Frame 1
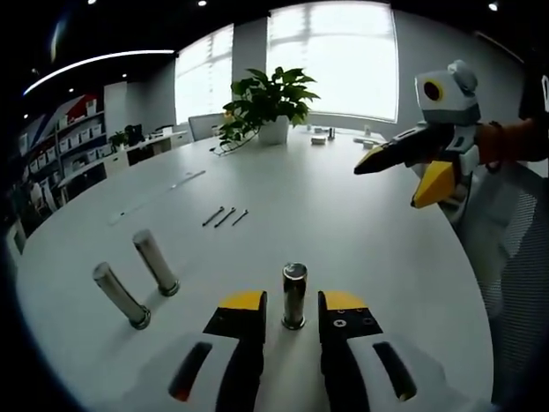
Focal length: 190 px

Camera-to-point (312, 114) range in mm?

2254 millimeters

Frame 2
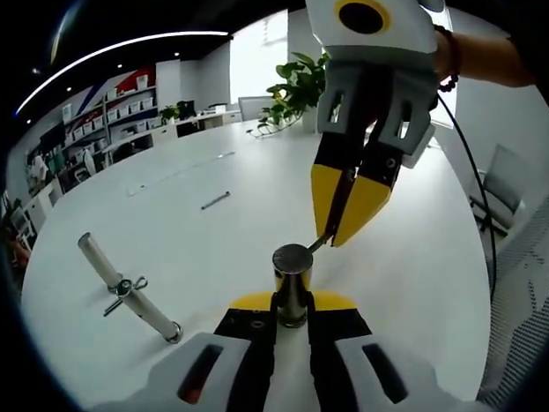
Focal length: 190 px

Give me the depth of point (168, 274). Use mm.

154 millimeters

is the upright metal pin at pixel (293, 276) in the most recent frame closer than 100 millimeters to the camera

yes

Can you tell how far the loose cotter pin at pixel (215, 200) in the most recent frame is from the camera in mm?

264 millimeters

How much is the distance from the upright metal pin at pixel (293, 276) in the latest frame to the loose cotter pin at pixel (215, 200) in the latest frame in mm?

213 millimeters

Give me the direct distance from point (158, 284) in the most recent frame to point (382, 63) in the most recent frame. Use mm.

250 millimeters

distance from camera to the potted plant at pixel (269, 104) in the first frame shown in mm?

677 millimeters

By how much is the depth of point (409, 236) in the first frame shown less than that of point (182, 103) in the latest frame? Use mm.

2902 millimeters

